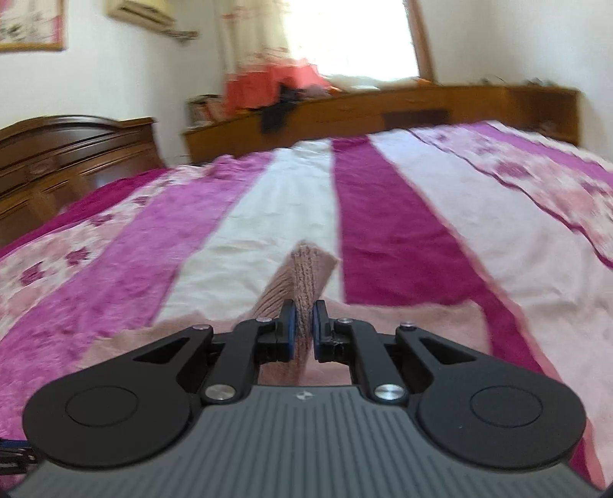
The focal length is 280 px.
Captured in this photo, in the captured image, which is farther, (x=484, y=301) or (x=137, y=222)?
(x=137, y=222)

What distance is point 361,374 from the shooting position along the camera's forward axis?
6.6 cm

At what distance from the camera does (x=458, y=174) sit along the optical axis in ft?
2.031

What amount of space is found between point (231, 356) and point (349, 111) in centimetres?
233.8

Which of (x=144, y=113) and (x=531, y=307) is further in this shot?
(x=144, y=113)

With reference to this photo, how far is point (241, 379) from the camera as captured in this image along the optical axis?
0.061m

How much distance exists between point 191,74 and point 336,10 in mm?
1583

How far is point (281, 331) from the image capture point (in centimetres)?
9.6

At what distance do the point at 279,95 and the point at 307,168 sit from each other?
1.516 metres

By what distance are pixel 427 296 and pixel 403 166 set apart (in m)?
0.561

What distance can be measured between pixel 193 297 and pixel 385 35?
294.1 centimetres

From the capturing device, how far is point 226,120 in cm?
223.9

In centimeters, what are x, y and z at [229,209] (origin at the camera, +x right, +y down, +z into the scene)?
(-20.3, -7.9, 74.3)

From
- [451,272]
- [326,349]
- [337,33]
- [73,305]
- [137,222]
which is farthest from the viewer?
[337,33]

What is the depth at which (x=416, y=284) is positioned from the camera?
335mm

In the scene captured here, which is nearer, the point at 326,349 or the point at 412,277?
the point at 326,349

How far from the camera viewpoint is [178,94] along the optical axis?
7.355ft

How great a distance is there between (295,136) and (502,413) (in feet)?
7.736

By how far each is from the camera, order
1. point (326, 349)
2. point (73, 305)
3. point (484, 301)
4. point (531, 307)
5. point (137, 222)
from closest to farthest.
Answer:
1. point (326, 349)
2. point (531, 307)
3. point (484, 301)
4. point (73, 305)
5. point (137, 222)

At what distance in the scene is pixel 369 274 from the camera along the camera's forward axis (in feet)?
1.237

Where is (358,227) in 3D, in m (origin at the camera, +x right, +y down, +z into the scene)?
(0.093, -0.020, 0.497)

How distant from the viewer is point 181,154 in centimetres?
227.8

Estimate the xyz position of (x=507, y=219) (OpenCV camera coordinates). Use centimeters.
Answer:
(33.8, -3.3, 39.2)
